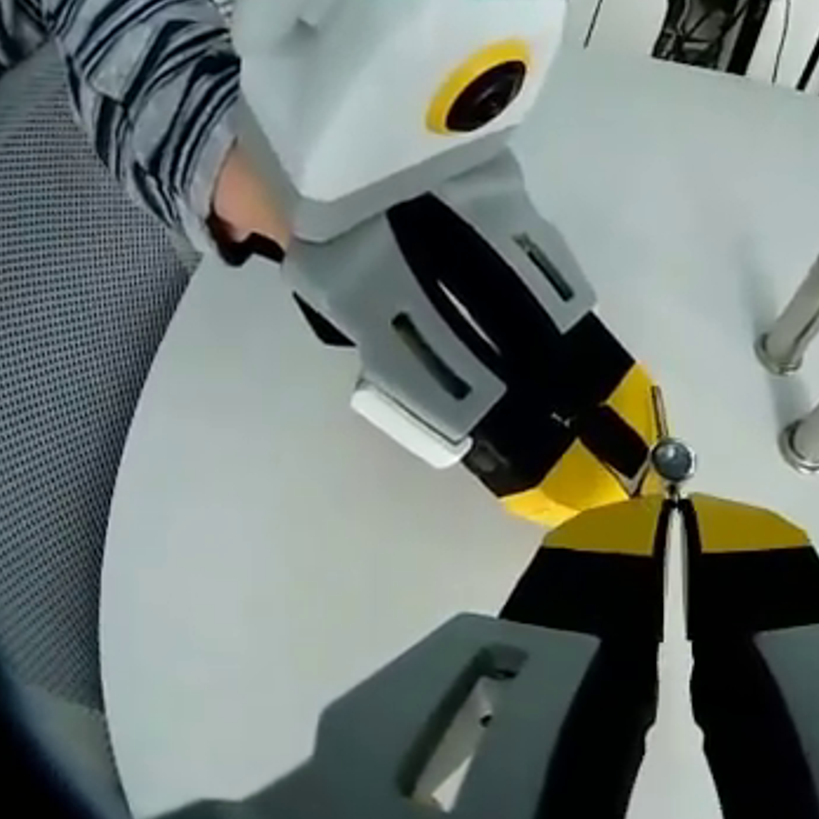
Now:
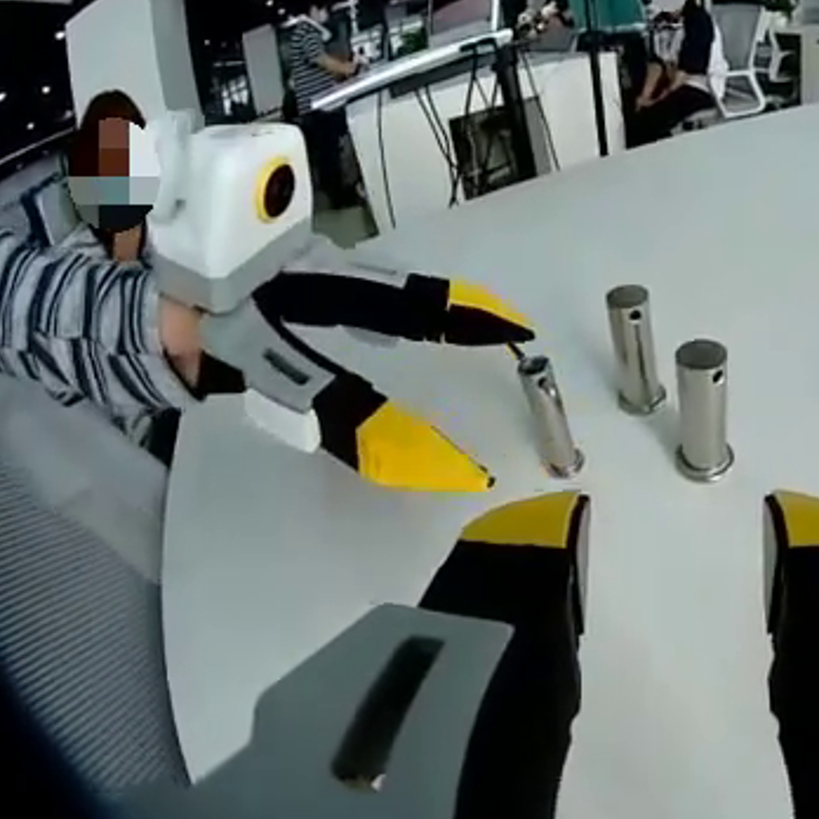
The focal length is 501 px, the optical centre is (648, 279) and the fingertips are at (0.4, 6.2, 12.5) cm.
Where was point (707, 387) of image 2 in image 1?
out of view
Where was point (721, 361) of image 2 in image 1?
out of view
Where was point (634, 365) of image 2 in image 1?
[797, 324]
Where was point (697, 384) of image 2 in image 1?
out of view
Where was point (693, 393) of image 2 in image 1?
out of view
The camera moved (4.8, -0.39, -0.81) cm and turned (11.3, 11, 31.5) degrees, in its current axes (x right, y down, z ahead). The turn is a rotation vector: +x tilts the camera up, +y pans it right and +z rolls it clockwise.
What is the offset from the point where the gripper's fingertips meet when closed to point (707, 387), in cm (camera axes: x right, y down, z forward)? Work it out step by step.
Same point in image 1: out of view, so can't triangulate
Estimated depth ≈ 18.3 cm
Right of the camera = (x - centre x) × depth / focal length = (707 - 648) × 18.3 / 501 = 2.2 cm
Down from the camera = (y - centre y) × depth / focal length = (387 - 279) × 18.3 / 501 = 3.9 cm
From the fingertips = (right, down, depth) - fingertips = (2.2, 3.9, 18.3) - (0.4, 6.2, 12.5) = (1.8, -2.3, 5.8) cm
Between the fingers? no
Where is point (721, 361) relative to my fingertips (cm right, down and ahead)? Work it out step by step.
Same point in image 1: out of view, so can't triangulate
Estimated depth ≈ 18.1 cm
Right of the camera = (x - centre x) × depth / focal length = (721 - 648) × 18.1 / 501 = 2.6 cm
Down from the camera = (y - centre y) × depth / focal length = (361 - 279) × 18.1 / 501 = 3.0 cm
From the fingertips = (right, down, depth) - fingertips = (2.6, 3.0, 18.1) - (0.4, 6.2, 12.5) = (2.2, -3.2, 5.6) cm
Between the fingers? no
